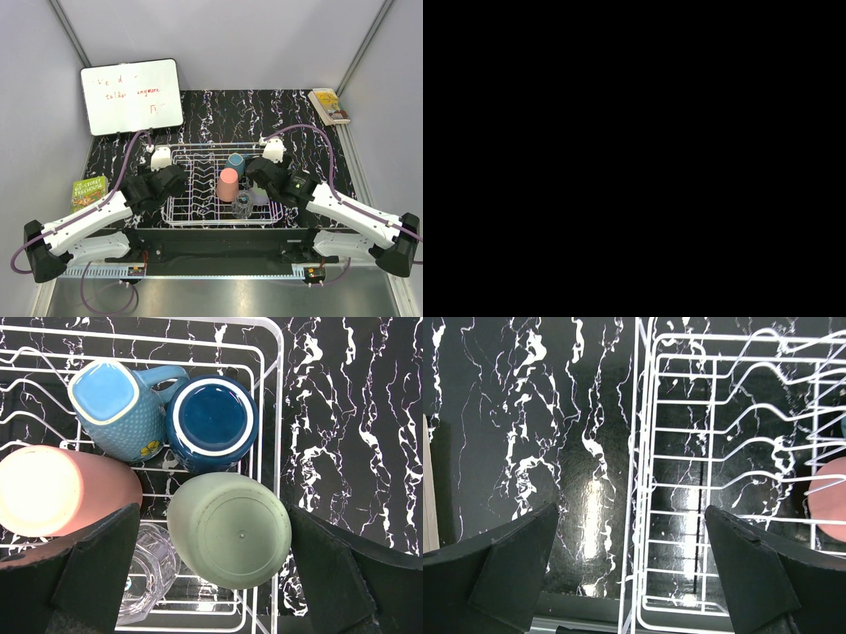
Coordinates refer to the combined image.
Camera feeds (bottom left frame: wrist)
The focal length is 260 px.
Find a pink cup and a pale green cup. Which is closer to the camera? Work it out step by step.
Pink cup: at (59, 490), depth ≈ 16.7 cm
Pale green cup: at (231, 528), depth ≈ 12.6 cm
Compare the depths: 12.6 < 16.7
Answer: pale green cup
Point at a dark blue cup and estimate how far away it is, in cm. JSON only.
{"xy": [211, 416], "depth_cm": 22.8}
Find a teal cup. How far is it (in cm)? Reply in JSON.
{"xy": [115, 409], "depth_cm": 19.9}
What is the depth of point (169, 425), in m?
0.223
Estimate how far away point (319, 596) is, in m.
0.102
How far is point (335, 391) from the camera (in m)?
0.342
